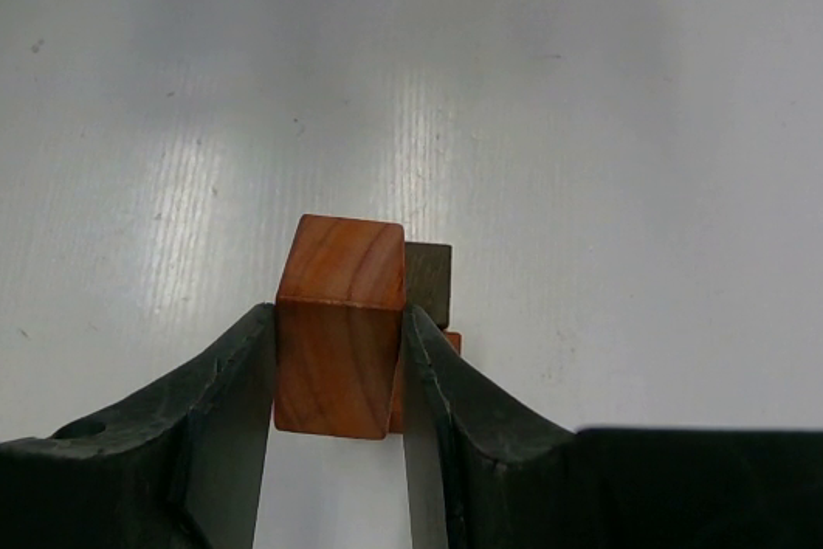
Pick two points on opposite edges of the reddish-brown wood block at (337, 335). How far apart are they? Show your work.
True size ~ 5.7 cm
Edges: (330, 434), (347, 220)
Size in the image = sqrt((347 - 330)**2 + (434 - 220)**2) = 215 px
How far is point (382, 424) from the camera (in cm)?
15.5
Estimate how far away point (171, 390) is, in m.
0.092
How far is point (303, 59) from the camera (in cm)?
35.1
